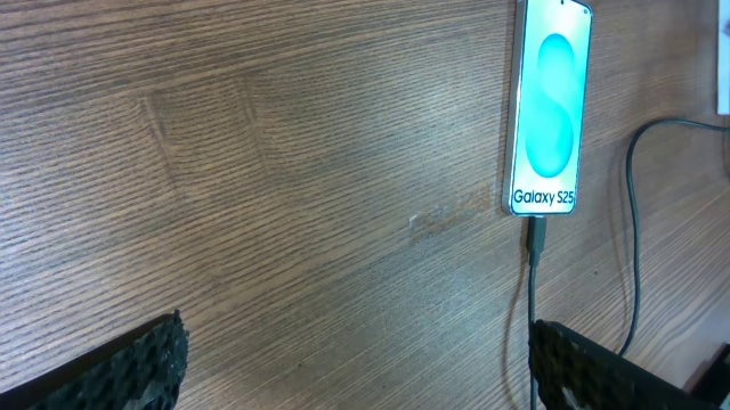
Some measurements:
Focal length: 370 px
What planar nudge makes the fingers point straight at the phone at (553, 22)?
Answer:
I'd say 4.7 in right and 3.0 in up.
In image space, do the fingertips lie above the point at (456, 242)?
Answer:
No.
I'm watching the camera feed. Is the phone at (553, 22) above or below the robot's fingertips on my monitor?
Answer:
The phone at (553, 22) appears above the robot's fingertips in the picture.
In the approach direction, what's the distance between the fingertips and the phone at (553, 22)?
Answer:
The phone at (553, 22) is 7.5 in ahead.
